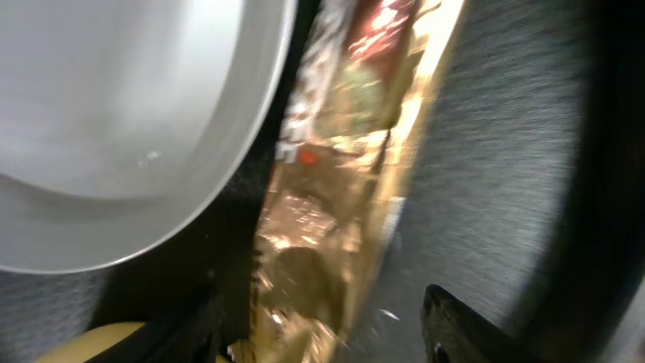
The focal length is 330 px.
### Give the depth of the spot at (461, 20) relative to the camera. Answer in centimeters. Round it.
From the viewpoint of this photo, the spot at (461, 20) is 9 centimeters away.

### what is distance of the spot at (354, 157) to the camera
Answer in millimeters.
Relative to the camera, the spot at (354, 157) sits at a depth of 91 millimeters.

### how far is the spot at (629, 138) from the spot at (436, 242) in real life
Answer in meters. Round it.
The spot at (629, 138) lies at a distance from the spot at (436, 242) of about 0.06 meters.

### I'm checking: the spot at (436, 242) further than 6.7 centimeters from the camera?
yes

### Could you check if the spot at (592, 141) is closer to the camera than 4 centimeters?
no

